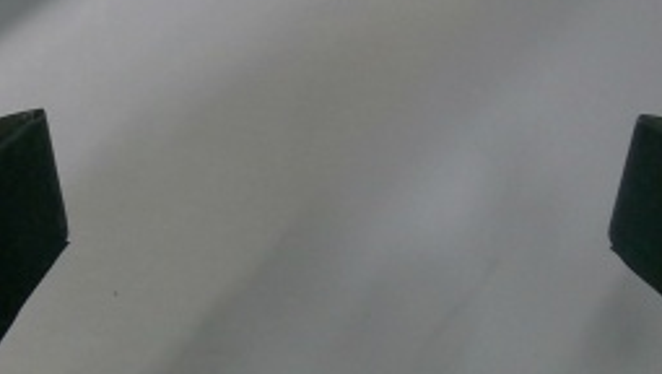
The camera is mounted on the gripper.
**Question:** Along the viewing direction, how far away is the point at (x=281, y=146)? A rough figure will do.
**Answer:** The depth is 15 centimeters.

**Question:** Can you tell how far the table near (x=372, y=40) is from the camera? A rough figure will do.
**Answer:** Roughly 17 centimeters from the viewpoint.

**Question:** I'd like the distance from the camera to the point at (x=582, y=302). A rough figure will do.
**Answer:** Somewhere near 13 centimeters.

**Question:** whether the point at (x=86, y=193) is farther from the viewer than the point at (x=523, y=320)
**Answer:** yes

**Question:** How far away from the viewer does the point at (x=234, y=268) sit? A rough figure will do.
**Answer:** 14 centimeters.

